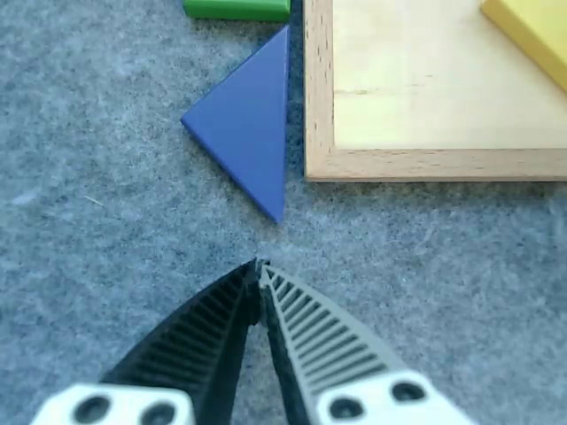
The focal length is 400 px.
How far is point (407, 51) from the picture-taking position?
13.7cm

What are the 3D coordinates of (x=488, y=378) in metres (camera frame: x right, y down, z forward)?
(0.067, 0.054, 0.130)

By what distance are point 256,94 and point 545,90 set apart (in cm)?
9.8

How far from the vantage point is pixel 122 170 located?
135 millimetres

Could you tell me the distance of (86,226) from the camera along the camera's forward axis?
0.133 metres

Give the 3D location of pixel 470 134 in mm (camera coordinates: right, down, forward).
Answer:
(63, -26, 135)

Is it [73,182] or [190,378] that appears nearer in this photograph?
[190,378]

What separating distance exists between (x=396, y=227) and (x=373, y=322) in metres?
0.032

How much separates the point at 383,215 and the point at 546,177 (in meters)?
0.052

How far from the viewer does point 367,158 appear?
0.128 meters

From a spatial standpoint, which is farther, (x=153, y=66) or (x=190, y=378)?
(x=153, y=66)

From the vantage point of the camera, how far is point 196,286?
0.435 feet

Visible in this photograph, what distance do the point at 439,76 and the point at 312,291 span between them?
0.086 meters

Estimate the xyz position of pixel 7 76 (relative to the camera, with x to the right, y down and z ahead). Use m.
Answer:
(-0.094, -0.047, 0.137)

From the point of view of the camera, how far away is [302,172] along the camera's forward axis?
136 mm

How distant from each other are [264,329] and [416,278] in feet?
0.174

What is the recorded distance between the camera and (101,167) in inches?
5.32

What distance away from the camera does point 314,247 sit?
0.439 ft

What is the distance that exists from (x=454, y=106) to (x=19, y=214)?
0.150 meters

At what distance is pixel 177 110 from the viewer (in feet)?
0.450
